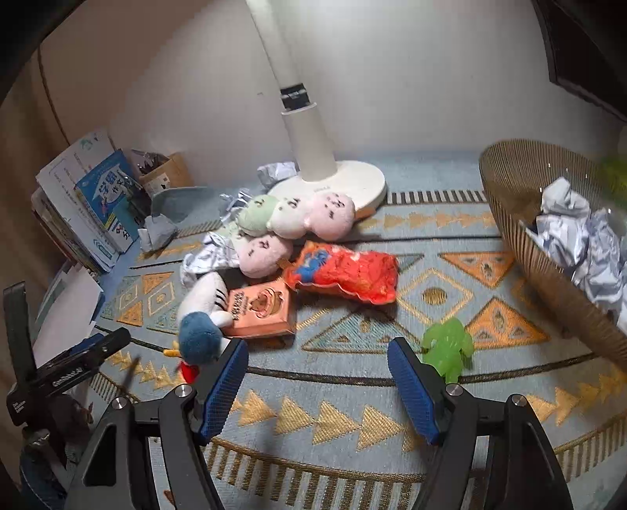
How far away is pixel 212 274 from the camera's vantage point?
190 mm

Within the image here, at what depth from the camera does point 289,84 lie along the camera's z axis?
0.22m

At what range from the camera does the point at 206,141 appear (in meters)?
0.36

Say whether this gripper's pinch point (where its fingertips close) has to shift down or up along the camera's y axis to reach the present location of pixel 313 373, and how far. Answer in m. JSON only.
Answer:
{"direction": "down", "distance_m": 0.028}

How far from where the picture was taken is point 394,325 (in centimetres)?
16.2

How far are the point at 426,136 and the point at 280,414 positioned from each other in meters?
0.38

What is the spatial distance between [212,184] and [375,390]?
0.45 m

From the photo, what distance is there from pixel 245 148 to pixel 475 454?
18.66 inches

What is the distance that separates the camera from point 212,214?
0.38 metres

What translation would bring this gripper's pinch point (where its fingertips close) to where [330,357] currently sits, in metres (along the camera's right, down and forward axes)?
(0.008, 0.018, 0.031)

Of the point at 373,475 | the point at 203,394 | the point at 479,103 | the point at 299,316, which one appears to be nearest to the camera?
the point at 203,394

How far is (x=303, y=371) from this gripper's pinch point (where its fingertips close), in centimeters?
4.1

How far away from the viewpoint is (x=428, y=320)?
15.6cm

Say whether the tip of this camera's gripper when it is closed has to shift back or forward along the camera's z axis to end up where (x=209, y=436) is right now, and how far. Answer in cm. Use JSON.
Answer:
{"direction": "back", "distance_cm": 7.0}

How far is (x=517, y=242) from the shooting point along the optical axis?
102 millimetres

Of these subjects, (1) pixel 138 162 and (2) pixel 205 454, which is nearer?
(2) pixel 205 454

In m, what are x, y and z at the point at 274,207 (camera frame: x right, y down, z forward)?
(-0.041, -0.068, 0.225)

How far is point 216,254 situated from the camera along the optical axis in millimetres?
203

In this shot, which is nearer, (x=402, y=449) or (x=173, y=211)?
(x=402, y=449)

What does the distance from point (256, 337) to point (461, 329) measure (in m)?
0.14

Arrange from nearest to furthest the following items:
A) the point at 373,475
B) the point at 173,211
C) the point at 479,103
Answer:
the point at 373,475, the point at 479,103, the point at 173,211

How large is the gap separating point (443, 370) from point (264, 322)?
0.401 feet

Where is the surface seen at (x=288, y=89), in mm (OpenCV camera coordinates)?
(-34, -225, 223)

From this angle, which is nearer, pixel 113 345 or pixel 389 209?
pixel 113 345

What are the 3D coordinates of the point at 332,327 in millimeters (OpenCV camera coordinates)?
(12, 37, 176)

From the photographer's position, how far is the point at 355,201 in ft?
0.81

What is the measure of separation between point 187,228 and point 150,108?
28.1 cm
